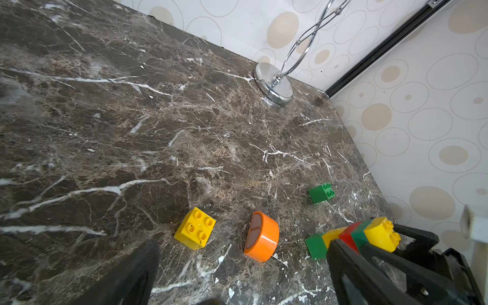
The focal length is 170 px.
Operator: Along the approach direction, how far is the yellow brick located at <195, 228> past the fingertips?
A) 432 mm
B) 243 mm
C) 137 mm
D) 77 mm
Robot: D)
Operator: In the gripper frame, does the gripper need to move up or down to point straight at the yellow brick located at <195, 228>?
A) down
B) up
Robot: A)
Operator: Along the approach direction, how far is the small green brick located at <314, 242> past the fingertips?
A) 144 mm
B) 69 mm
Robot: A)
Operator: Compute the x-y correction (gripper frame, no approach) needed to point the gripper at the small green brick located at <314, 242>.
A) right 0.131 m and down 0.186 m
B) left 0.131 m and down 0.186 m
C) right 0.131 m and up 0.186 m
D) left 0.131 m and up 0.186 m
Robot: A)
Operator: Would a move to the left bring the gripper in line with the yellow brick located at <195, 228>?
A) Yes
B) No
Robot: A)
